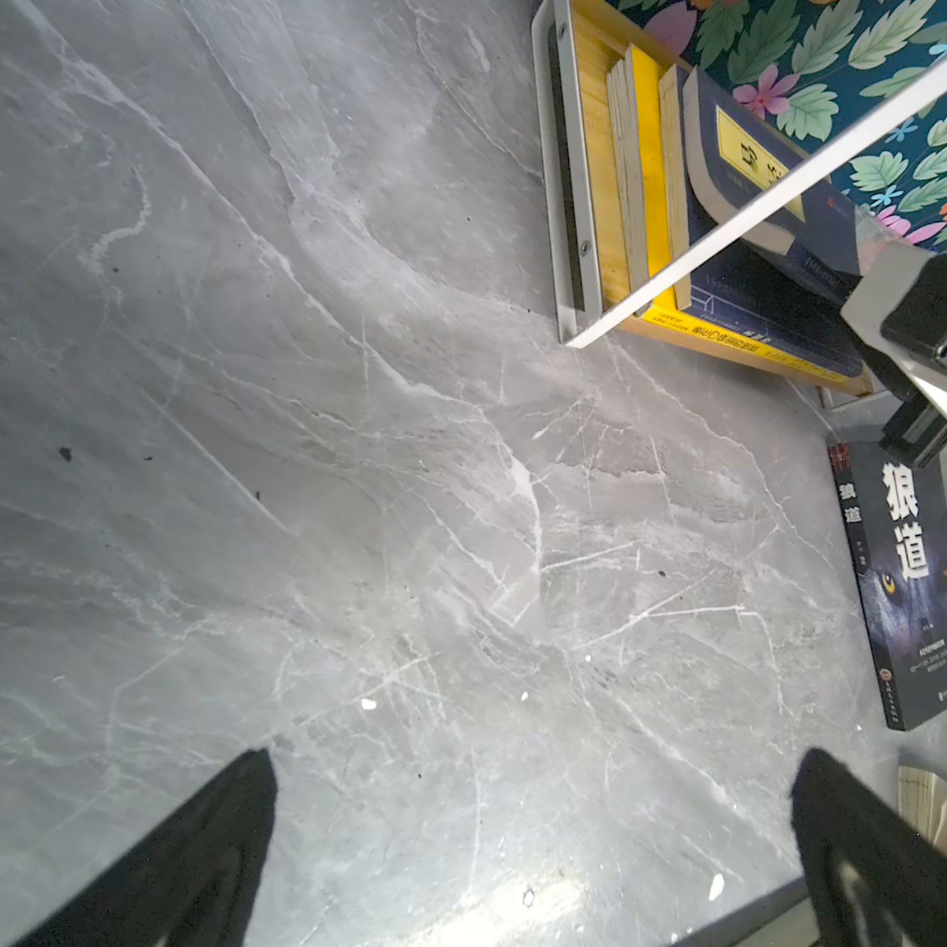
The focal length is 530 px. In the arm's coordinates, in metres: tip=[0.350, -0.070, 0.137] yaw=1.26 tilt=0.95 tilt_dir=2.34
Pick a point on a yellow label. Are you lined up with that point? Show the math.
Yellow label: at (743, 152)
Going straight down, the gripper lands at: (342, 731)
Gap right in the image: about 0.166 m
Gap up in the image: about 0.276 m
Image right, in the arm's axes = (cos(yaw), sin(yaw)) = (cos(1.26), sin(1.26)) = (0.306, 0.952)
Image up, in the arm's axes = (-sin(yaw), cos(yaw)) = (-0.952, 0.306)
Move = gap right * image right + gap up * image up = 0.166 * (0.306, 0.952) + 0.276 * (-0.952, 0.306) = (-0.212, 0.242) m
Goal = tip + move = (0.350, -0.070) + (-0.212, 0.242) = (0.138, 0.172) m
Length of the move = sqrt((-0.212)^2 + 0.242^2) = 0.322 m
Lined up (within 0.02 m)? 0.322 >= 0.02, so no
